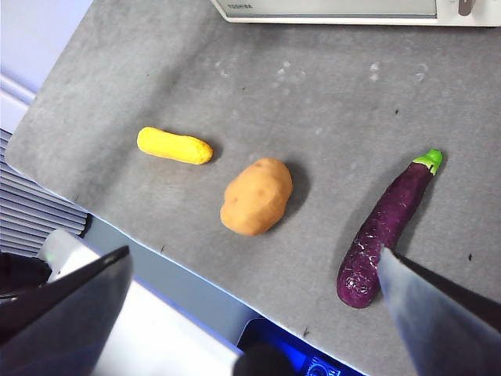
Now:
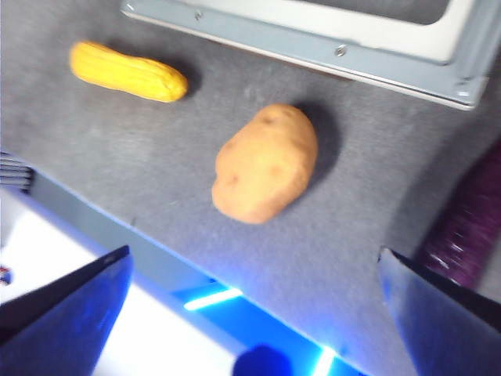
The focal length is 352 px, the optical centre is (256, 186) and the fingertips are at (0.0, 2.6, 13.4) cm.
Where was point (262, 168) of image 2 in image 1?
[252, 191]
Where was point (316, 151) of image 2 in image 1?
[291, 188]
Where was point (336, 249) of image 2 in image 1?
[303, 257]
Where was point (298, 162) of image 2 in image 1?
[276, 189]
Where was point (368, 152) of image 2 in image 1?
[326, 192]
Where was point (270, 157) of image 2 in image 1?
[258, 185]
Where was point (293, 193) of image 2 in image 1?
[273, 210]
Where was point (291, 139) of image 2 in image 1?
[272, 175]
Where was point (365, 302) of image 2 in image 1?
[321, 294]
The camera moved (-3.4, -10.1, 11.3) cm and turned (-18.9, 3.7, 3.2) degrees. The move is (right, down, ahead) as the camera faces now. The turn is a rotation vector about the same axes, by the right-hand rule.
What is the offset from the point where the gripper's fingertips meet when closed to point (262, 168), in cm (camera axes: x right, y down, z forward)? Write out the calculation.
Match in image 1: (252, 191)
Lens distortion: small
Corrected for the turn = (252, 191) rotated by (18.9, -3.7, -3.2) degrees = (225, 72)
Shift in y = 72 - 168 = -96 px
Pixels from centre = 72 - 186 = -114 px
Depth = (focal length × move down - pixels from centre × move ahead) / shift = (352 × (-10.1) - (-114) × 11.3) / (-96) = (-3555.2 - (-1288.2)) / (-96) = -2267 / (-96) = 23.6 cm
Right of the camera = (x - centre x) × depth / focal length = (262 - 256) × 23.6 / 352 = 0.4 cm
Down from the camera = (y - centre y) × depth / focal length = (168 - 186) × 23.6 / 352 = -1.2 cm
From the fingertips = (right, down, depth) - fingertips = (0.4, -1.2, 23.6) - (0.0, 2.6, 13.4) = (0.4, -3.8, 10.2) cm
Between the fingers? no
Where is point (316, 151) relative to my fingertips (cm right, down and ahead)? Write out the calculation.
Match in image 1: (291, 188)
Lens distortion: small
Corrected for the turn = (291, 188) rotated by (18.9, -3.7, -3.2) degrees = (266, 67)
Shift in y = 67 - 151 = -84 px
Pixels from centre = 67 - 186 = -119 px
Depth = (focal length × move down - pixels from centre × move ahead) / shift = (352 × (-10.1) - (-119) × 11.3) / (-84) = (-3555.2 - (-1344.7)) / (-84) = -2210.5 / (-84) = 26.3 cm
Right of the camera = (x - centre x) × depth / focal length = (316 - 256) × 26.3 / 352 = 4.5 cm
Down from the camera = (y - centre y) × depth / focal length = (151 - 186) × 26.3 / 352 = -2.6 cm
From the fingertips = (right, down, depth) - fingertips = (4.5, -2.6, 26.3) - (0.0, 2.6, 13.4) = (4.5, -5.2, 12.9) cm
Between the fingers? no
